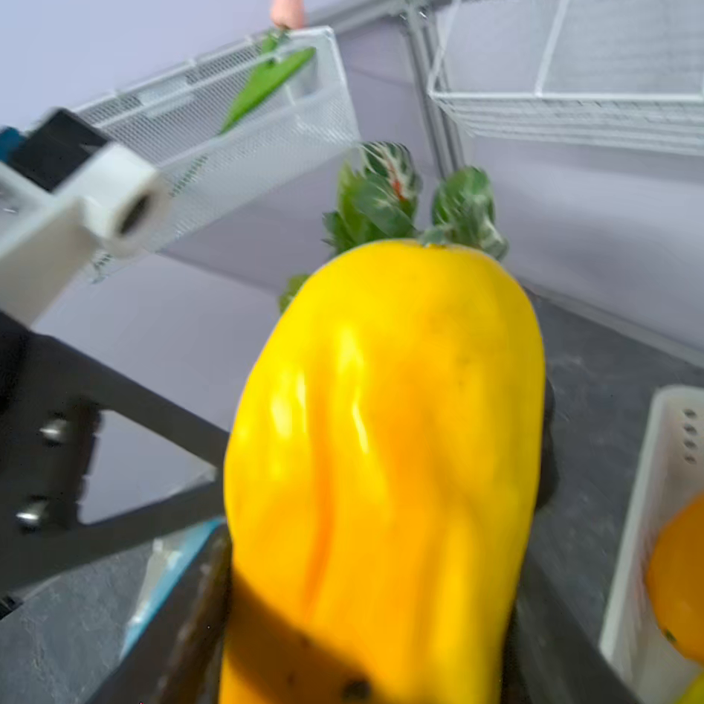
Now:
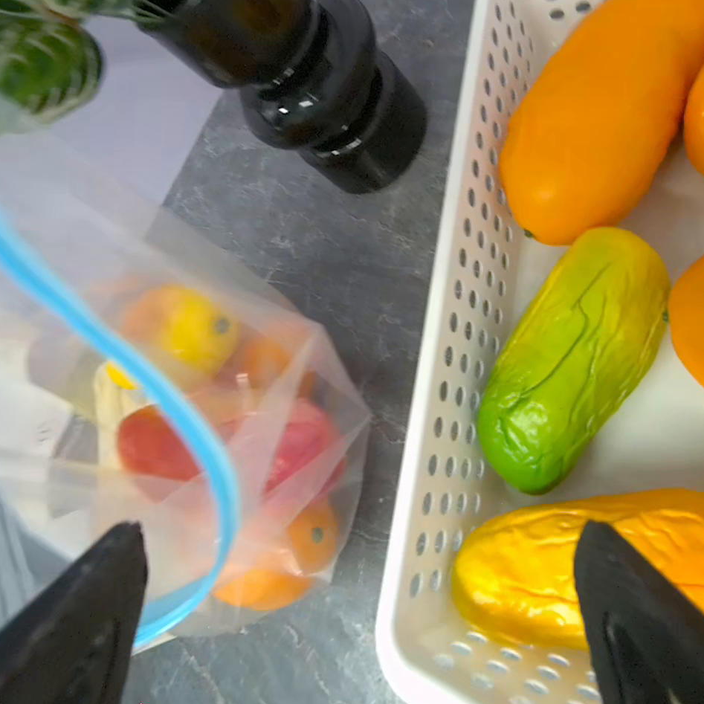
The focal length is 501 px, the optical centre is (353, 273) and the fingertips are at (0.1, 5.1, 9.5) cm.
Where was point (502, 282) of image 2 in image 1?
[632, 668]
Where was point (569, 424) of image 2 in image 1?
out of view
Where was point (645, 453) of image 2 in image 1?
out of view
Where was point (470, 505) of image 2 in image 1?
out of view
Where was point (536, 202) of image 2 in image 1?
[679, 612]
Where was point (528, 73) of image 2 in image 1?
[671, 500]
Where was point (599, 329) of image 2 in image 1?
out of view
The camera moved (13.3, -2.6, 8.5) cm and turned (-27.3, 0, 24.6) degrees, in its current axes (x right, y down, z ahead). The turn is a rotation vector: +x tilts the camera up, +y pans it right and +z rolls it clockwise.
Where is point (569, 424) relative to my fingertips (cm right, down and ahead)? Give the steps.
In image 1: out of view, so can't triangulate
Estimated depth ≈ 21.3 cm
Right of the camera ≈ 9.2 cm
Down from the camera ≈ 6.0 cm
Offset = (right, down, depth) - fingertips = (9.2, 6.0, 21.3) - (0.1, 5.1, 9.5) = (9.1, 0.9, 11.8) cm
Would closing now pinch that exact spot? no
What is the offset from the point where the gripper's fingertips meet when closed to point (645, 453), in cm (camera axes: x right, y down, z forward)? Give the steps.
In image 1: out of view, so can't triangulate
Estimated depth ≈ 22.5 cm
Right of the camera ≈ 13.1 cm
Down from the camera ≈ 7.6 cm
Offset = (right, down, depth) - fingertips = (13.1, 7.6, 22.5) - (0.1, 5.1, 9.5) = (13.0, 2.5, 13.0) cm
Would closing now pinch that exact spot? no
